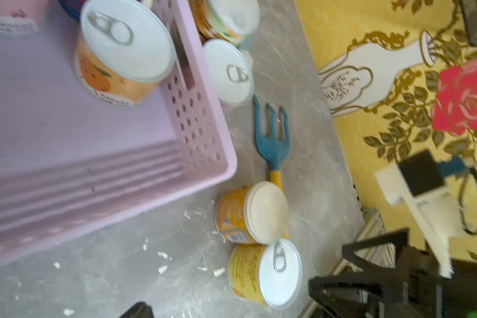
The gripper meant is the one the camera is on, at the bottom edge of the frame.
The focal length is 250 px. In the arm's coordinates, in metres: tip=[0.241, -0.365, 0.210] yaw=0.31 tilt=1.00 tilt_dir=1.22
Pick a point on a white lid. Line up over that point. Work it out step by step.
White lid: at (138, 54)
Going straight down, the gripper lands at: (119, 275)
Error right in the picture ≈ -0.026 m, ignoring height (the point only appears right of the landing spot because of the viewpoint)
Error up in the picture ≈ 0.182 m
Picture right, in the arm's axes = (cos(yaw), sin(yaw)) = (cos(0.31), sin(0.31)) = (0.952, 0.305)
Picture up, in the arm's axes = (-sin(yaw), cos(yaw)) = (-0.305, 0.952)
Move = error right * picture right + error up * picture up = -0.026 * (0.952, 0.305) + 0.182 * (-0.305, 0.952) = (-0.080, 0.165) m
New position = tip + move = (0.241, -0.365) + (-0.080, 0.165) = (0.161, -0.200) m
Distance to move = sqrt((-0.080)^2 + 0.165^2) = 0.183 m
Lined up before moving (within 0.02 m)? 0.183 >= 0.02, so no
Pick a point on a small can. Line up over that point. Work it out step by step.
Small can: at (251, 213)
Going straight down, the gripper lands at: (119, 275)
Error right in the picture ≈ 0.101 m
Error up in the picture ≈ 0.058 m
Picture right, in the arm's axes = (cos(yaw), sin(yaw)) = (cos(0.31), sin(0.31)) = (0.952, 0.305)
Picture up, in the arm's axes = (-sin(yaw), cos(yaw)) = (-0.305, 0.952)
Move = error right * picture right + error up * picture up = 0.101 * (0.952, 0.305) + 0.058 * (-0.305, 0.952) = (0.078, 0.086) m
New position = tip + move = (0.241, -0.365) + (0.078, 0.086) = (0.319, -0.279) m
Distance to move = sqrt(0.078^2 + 0.086^2) = 0.116 m
Lined up before moving (within 0.02 m)? 0.116 >= 0.02, so no
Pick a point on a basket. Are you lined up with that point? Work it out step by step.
Basket: at (34, 165)
Going straight down, the gripper lands at: (119, 275)
Error right in the picture ≈ -0.076 m
Error up in the picture ≈ 0.086 m
Picture right, in the arm's axes = (cos(yaw), sin(yaw)) = (cos(0.31), sin(0.31)) = (0.952, 0.305)
Picture up, in the arm's axes = (-sin(yaw), cos(yaw)) = (-0.305, 0.952)
Move = error right * picture right + error up * picture up = -0.076 * (0.952, 0.305) + 0.086 * (-0.305, 0.952) = (-0.099, 0.059) m
New position = tip + move = (0.241, -0.365) + (-0.099, 0.059) = (0.142, -0.306) m
Distance to move = sqrt((-0.099)^2 + 0.059^2) = 0.115 m
Lined up (within 0.02 m)? 0.115 >= 0.02, so no
